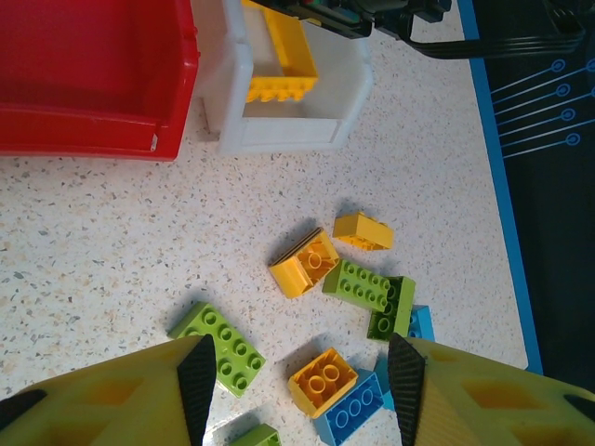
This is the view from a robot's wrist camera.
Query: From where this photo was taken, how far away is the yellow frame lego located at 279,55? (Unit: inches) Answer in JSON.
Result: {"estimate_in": 12.6}
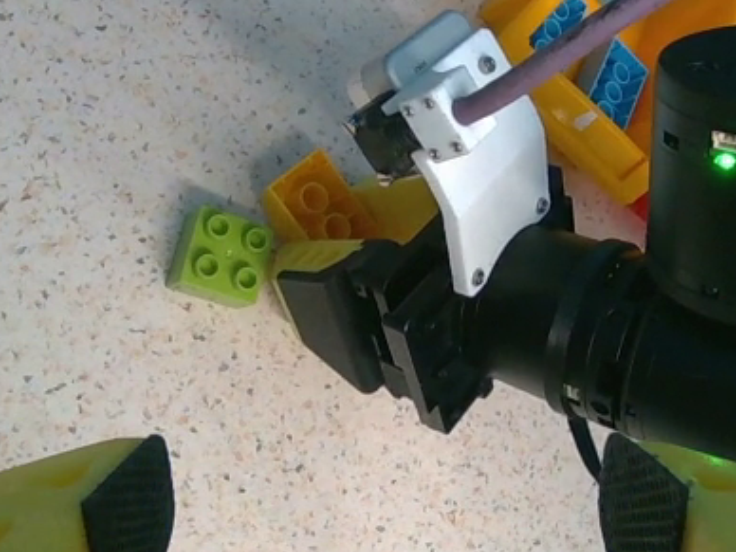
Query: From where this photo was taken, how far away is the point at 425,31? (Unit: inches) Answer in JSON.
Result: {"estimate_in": 8.3}
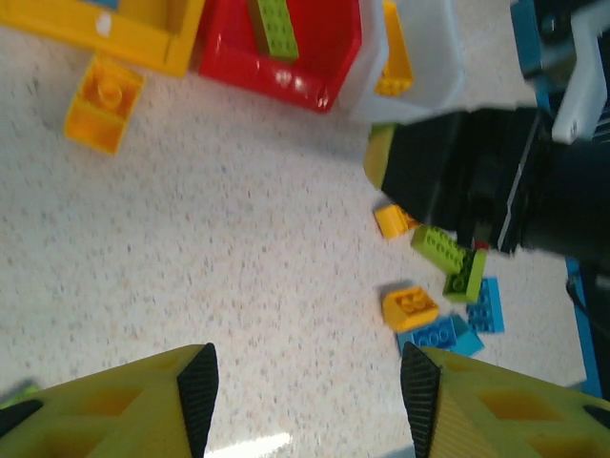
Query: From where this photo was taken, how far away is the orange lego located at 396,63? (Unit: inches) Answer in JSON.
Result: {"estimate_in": 16.2}
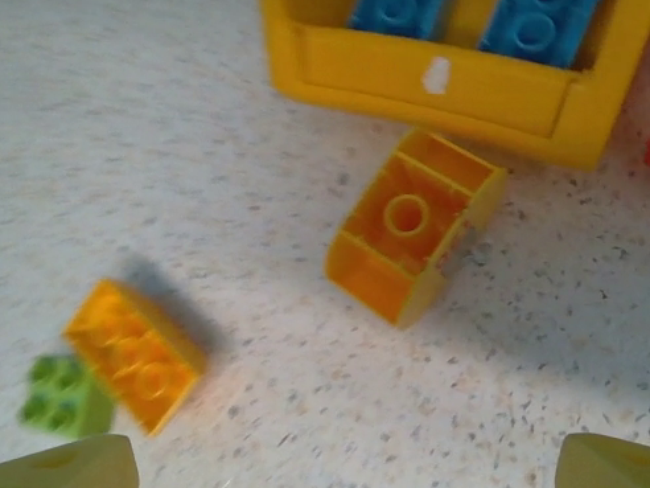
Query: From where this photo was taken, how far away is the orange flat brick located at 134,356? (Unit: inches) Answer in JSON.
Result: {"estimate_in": 8.1}
